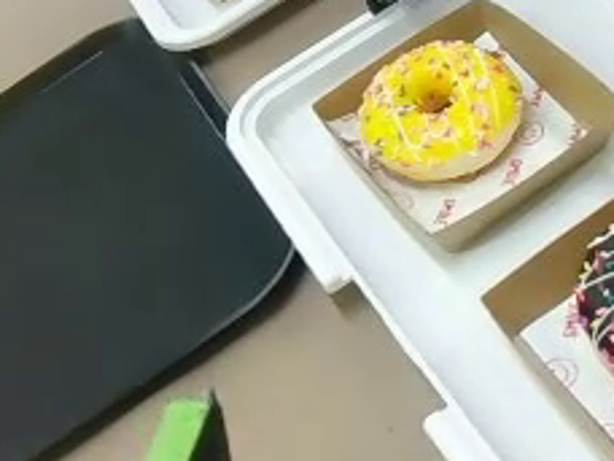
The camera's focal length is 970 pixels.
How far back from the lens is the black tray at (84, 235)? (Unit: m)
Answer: 0.609 m
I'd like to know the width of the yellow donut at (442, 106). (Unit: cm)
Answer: 9.0 cm
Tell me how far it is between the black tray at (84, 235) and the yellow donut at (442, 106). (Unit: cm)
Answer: 25.5 cm
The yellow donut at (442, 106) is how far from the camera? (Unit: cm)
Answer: 56.8 cm
